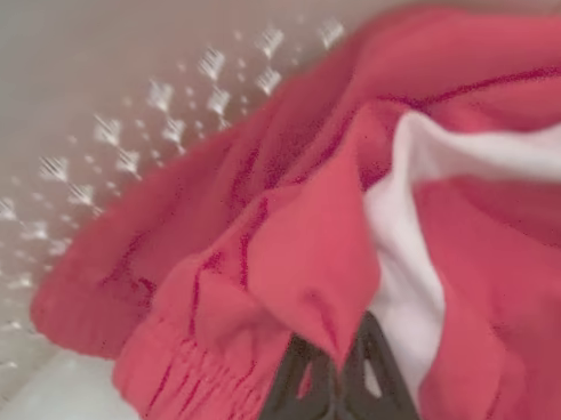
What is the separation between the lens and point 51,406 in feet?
0.544

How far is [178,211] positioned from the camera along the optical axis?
138 millimetres

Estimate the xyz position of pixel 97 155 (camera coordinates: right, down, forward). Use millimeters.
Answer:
(-37, -11, 122)

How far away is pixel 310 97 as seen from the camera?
0.426 feet

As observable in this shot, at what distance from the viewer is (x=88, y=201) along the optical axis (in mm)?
129

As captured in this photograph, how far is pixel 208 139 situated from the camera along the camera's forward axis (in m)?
0.134

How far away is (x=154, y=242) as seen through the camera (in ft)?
0.455

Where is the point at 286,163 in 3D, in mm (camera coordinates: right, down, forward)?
(1, -11, 134)

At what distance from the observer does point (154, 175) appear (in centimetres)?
13.4

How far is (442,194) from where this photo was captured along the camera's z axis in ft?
0.387

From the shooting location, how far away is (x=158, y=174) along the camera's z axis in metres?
0.134
